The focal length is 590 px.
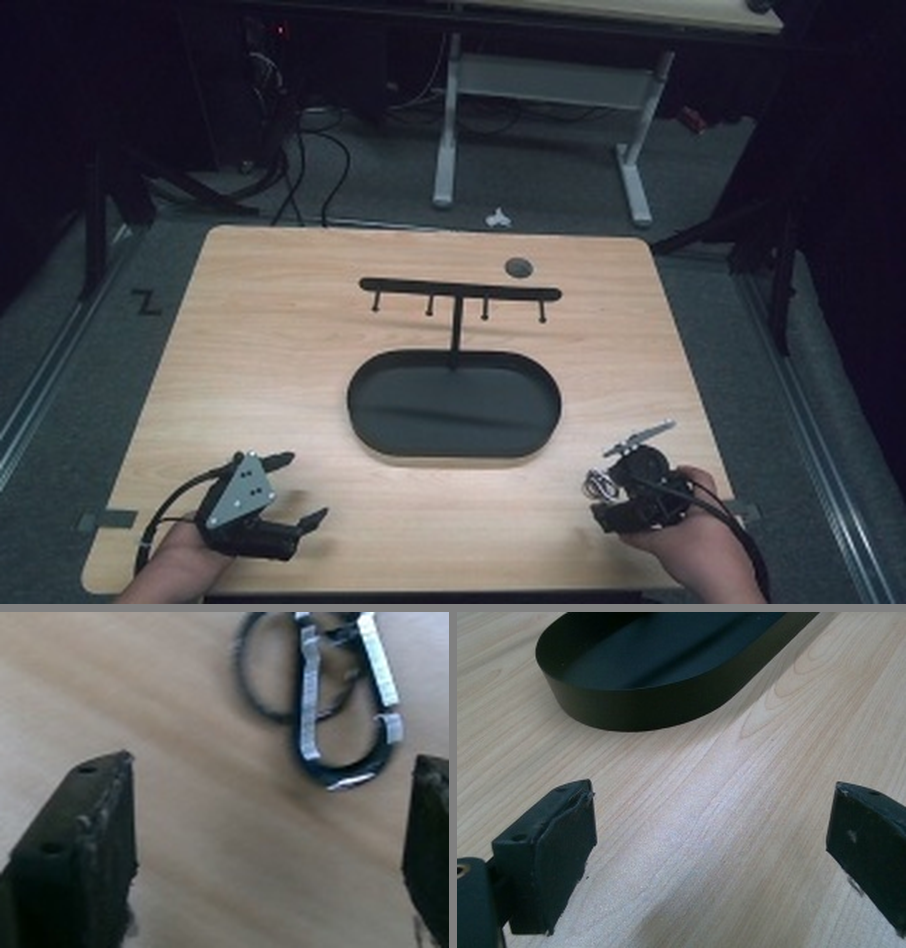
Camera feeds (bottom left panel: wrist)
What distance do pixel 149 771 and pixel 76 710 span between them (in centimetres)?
2.2

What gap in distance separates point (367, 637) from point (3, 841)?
0.09 m

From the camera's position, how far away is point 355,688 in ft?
0.44

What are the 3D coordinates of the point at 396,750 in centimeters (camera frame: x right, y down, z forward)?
(3.9, -0.7, 13.4)

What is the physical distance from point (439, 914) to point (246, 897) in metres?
0.05

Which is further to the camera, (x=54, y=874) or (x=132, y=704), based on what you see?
(x=132, y=704)

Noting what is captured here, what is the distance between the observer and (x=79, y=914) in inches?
2.83

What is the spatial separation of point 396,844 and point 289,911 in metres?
0.03

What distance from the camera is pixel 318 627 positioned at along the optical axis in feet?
0.44

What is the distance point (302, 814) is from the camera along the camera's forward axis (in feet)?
0.44

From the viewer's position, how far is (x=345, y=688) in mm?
134

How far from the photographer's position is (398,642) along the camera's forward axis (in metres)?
0.13

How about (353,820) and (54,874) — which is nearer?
(54,874)

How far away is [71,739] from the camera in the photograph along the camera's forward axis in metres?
0.13

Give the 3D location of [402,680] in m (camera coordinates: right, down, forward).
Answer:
(0.041, -0.023, 0.134)

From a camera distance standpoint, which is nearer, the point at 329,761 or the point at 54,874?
the point at 54,874

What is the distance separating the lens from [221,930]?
13.5 centimetres

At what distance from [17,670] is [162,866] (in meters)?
0.06

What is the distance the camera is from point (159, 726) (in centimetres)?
13.3

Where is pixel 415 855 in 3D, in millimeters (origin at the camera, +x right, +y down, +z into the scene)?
(32, 13, 99)
